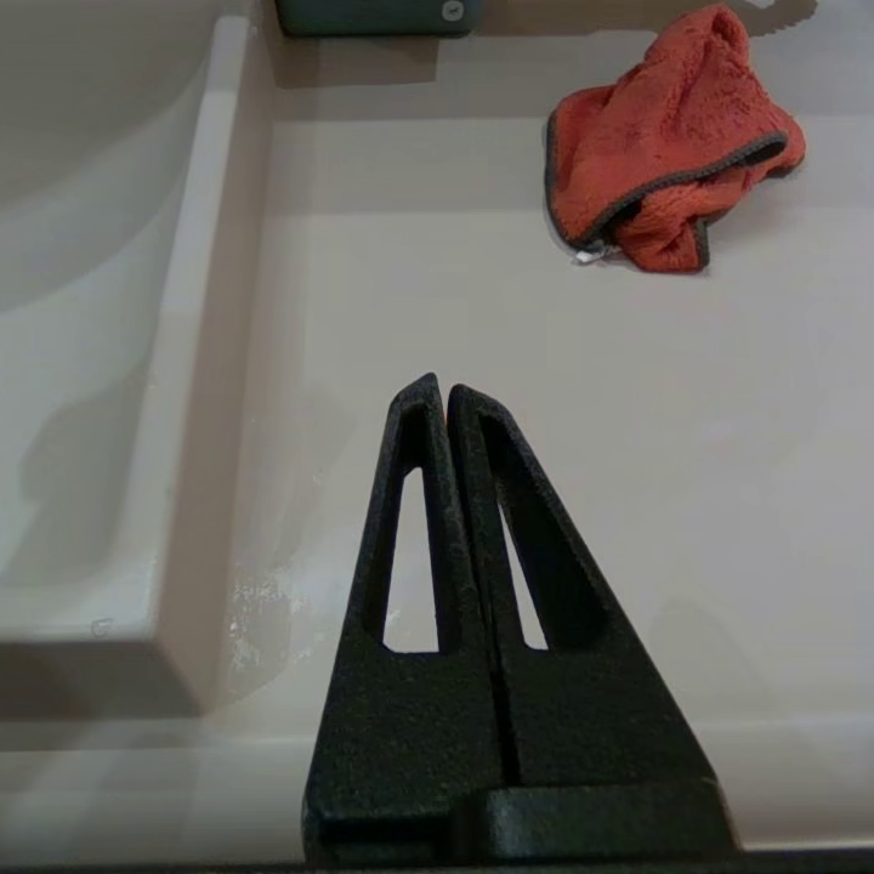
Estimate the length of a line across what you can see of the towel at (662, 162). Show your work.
Actual size ≈ 11.4 cm
Edges: (558, 236), (766, 90)
Size in pixels = √((766 - 558)² + (236 - 90)²) = 254 px
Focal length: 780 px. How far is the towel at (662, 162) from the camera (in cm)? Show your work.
Distance from the camera = focal length × actual size / size in pixels = 780 × 11.4 / 254 = 35.0 cm
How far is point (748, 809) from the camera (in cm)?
22.0
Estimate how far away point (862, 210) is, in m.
0.358
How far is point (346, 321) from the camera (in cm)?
32.7
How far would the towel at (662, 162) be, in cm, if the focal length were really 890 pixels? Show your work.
Distance from the camera = focal length × actual size / size in pixels = 890 × 11.4 / 254 = 39.9 cm
